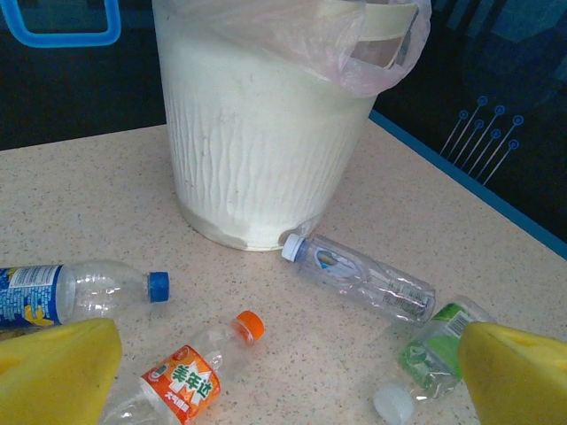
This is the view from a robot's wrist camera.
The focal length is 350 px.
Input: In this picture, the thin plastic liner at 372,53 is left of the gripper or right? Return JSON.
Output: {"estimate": "right"}
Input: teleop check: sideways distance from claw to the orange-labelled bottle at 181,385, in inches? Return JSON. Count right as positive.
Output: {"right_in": -3.2}
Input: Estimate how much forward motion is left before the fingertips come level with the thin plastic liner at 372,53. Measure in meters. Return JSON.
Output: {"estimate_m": 0.248}
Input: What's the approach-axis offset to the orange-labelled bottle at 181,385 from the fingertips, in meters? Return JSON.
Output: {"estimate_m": 0.106}
